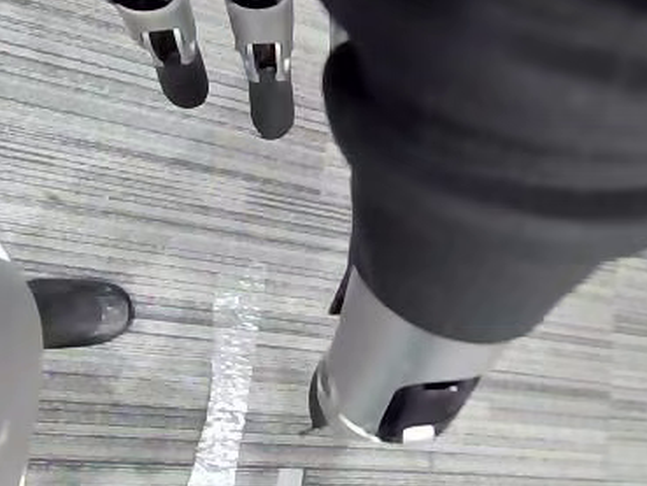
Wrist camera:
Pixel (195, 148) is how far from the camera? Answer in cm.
~61.7 centimetres.
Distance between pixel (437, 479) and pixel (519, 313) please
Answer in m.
~0.713 metres.
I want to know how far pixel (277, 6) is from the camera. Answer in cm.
~13.7 centimetres.
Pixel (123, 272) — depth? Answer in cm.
~58.8 centimetres.
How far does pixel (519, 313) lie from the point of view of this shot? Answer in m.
~0.068 metres.
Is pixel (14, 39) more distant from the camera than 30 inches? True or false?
False.
